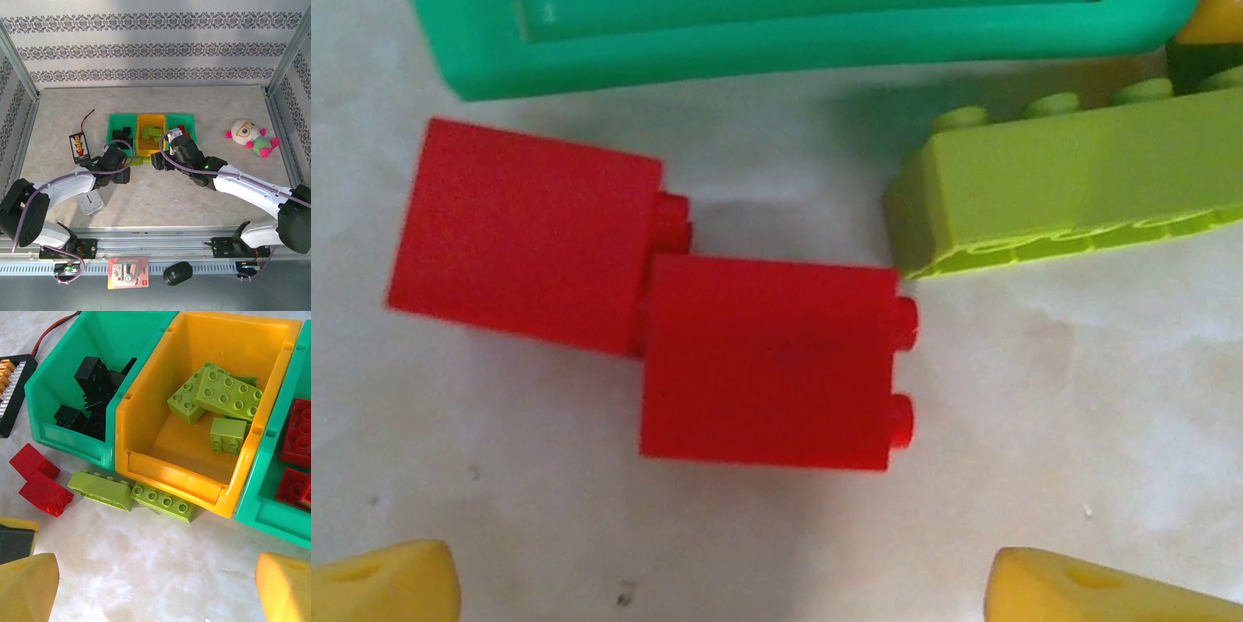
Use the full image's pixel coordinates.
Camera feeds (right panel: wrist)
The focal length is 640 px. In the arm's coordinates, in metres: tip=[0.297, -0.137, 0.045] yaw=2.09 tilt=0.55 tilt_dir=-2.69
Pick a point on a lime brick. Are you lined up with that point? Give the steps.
Lime brick: at (1077, 184)
Where the gripper would land: (714, 533)
Gap right in the picture ~ 0.056 m
Gap up in the picture ~ 0.060 m
Picture right, in the arm's axes = (cos(yaw), sin(yaw)) = (cos(2.09), sin(2.09)) = (-0.496, 0.868)
Picture up, in the arm's axes = (-sin(yaw), cos(yaw)) = (-0.868, -0.496)
Move = gap right * picture right + gap up * picture up = 0.056 * (-0.496, 0.868) + 0.060 * (-0.868, -0.496) = (-0.080, 0.019) m
New position = tip + move = (0.297, -0.137) + (-0.080, 0.019) = (0.217, -0.118) m
Length of the move = sqrt((-0.080)**2 + 0.019**2) = 0.082 m
Lined up (within 0.02 m)? 0.082 >= 0.02, so no
